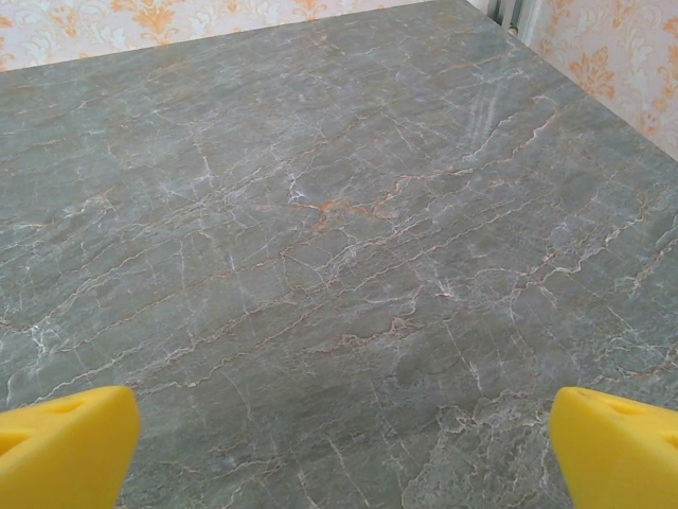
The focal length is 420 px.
Operator: Give the depth of the point at (314, 331) relative to the camera.
(a) 589 millimeters
(b) 399 millimeters
(c) 183 millimeters
(d) 270 millimeters
Robot: c
Operator: Measure the straight-line distance from the point at (134, 286) to the point at (533, 416).
(a) 331 millimeters
(b) 106 millimeters
(c) 60 millimeters
(d) 187 millimeters
Robot: d
Operator: 70 millimeters — is the point at (533, 416) closer than that to the camera?
(a) No
(b) Yes
Robot: a
Operator: Tell me how far it is between the point at (27, 85) and the point at (314, 331).
(a) 754 millimeters
(b) 350 millimeters
Robot: b
